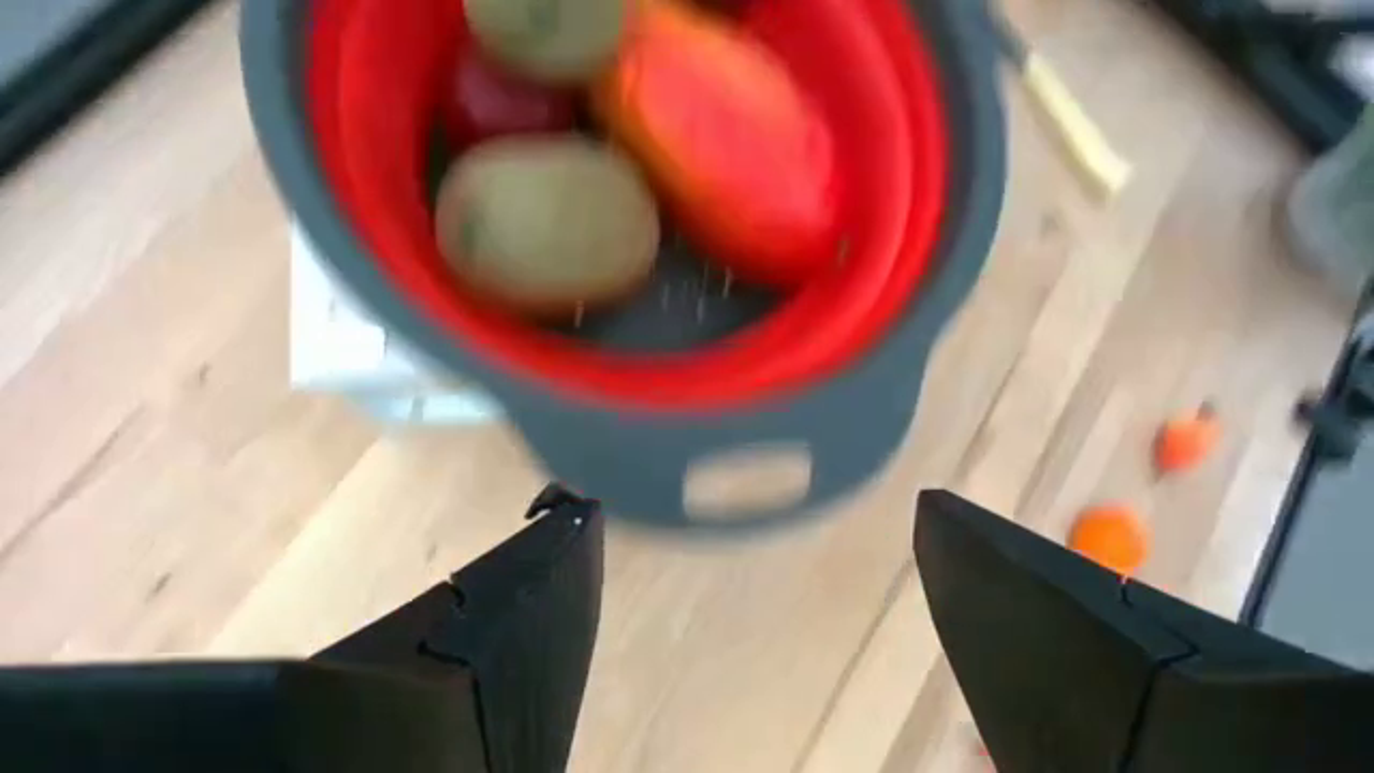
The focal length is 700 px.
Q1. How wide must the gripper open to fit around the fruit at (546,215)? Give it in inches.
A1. The real-world width of the fruit at (546,215) is close to 2.5 in.

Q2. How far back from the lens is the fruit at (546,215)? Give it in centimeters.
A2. The fruit at (546,215) appears at a camera distance of 18.0 cm.

